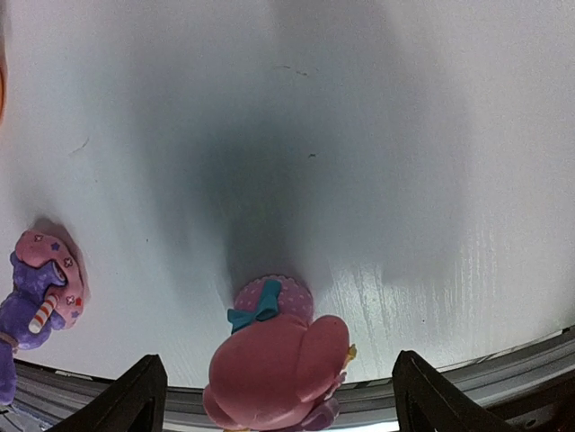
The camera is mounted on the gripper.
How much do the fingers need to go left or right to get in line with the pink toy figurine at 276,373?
left by 0.001 m
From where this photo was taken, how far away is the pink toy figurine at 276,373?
0.083 m
